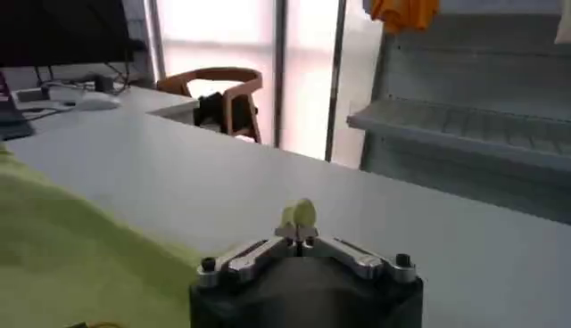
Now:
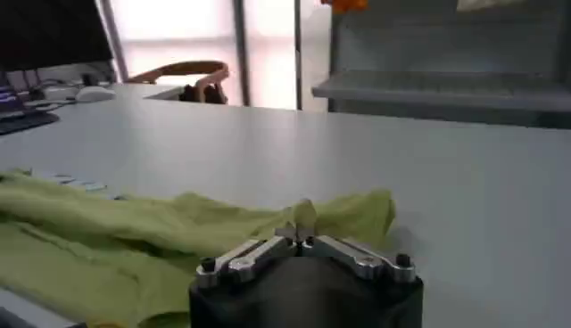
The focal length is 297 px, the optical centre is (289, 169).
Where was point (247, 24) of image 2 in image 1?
[288, 32]
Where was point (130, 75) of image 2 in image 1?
[167, 75]
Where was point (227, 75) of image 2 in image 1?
[261, 86]
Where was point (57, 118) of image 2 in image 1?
[33, 132]
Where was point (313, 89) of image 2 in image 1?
[349, 118]
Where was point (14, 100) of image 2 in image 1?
[7, 101]
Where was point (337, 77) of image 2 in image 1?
[380, 104]
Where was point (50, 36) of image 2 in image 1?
[66, 32]
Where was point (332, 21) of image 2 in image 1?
[382, 40]
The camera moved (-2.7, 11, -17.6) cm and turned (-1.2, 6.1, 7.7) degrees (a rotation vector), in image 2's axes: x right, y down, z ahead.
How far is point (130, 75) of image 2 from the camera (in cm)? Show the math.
Match in image 1: (167, 75)
Lens distortion: small
Corrected for the turn = (167, 75) rotated by (1.2, -6.1, -7.7) degrees = (114, 83)
Disparity in x = 114 - 130 = -16 px
Pixels from centre = 114 - 289 = -175 px
Depth = (focal length * move right - pixels from centre * move ahead) / disparity = (297 * (-2.7) - (-175) * (-17.6)) / (-16) = (-801.9 - 3080) / (-16) = -3881.9 / (-16) = 242.6 cm
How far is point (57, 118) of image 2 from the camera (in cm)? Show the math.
Match in image 1: (33, 132)
Lens distortion: small
Corrected for the turn = (33, 132) rotated by (1.2, -6.1, -7.7) degrees = (-32, 162)
Disparity in x = -32 - 57 = -89 px
Pixels from centre = -32 - 289 = -321 px
Depth = (focal length * move right - pixels from centre * move ahead) / disparity = (297 * (-2.7) - (-321) * (-17.6)) / (-89) = (-801.9 - 5649.6) / (-89) = -6451.5 / (-89) = 72.5 cm
